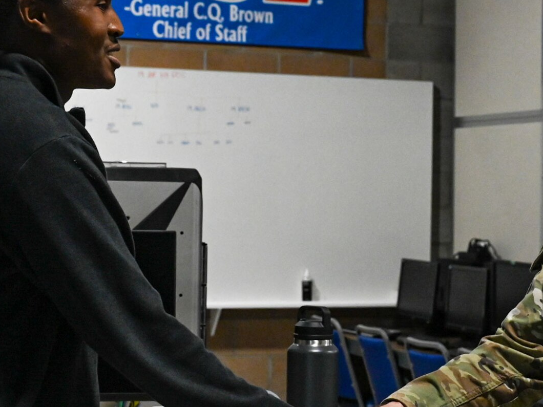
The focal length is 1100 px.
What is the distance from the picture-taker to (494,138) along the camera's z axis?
20.9ft

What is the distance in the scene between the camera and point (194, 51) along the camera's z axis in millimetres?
6488

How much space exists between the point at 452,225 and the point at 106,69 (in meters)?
5.38

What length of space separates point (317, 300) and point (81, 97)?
1812 mm

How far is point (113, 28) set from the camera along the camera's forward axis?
174 centimetres

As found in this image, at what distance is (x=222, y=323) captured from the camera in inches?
255

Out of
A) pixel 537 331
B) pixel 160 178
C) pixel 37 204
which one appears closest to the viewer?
pixel 37 204

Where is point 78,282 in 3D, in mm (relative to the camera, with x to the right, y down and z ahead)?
(-264, 108, 1536)

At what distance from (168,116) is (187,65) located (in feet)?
1.20

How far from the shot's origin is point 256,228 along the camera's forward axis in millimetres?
6456

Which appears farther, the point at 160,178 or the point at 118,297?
the point at 160,178

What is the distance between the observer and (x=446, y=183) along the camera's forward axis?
22.6 feet

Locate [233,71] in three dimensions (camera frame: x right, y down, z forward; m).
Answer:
(-0.23, -0.79, 6.53)

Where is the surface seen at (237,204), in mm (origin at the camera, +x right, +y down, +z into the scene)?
(-194, 2, 6431)

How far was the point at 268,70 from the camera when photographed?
6594mm

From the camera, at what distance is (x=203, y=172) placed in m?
6.39

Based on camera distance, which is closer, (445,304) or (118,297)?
(118,297)

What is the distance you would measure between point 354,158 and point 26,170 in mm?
5143

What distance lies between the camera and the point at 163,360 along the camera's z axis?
1.62 m

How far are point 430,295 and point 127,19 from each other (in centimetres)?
236

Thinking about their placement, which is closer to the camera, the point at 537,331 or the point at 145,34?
the point at 537,331

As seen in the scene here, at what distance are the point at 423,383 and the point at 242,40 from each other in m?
4.62

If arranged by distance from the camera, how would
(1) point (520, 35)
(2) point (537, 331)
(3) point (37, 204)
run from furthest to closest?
(1) point (520, 35) > (2) point (537, 331) > (3) point (37, 204)
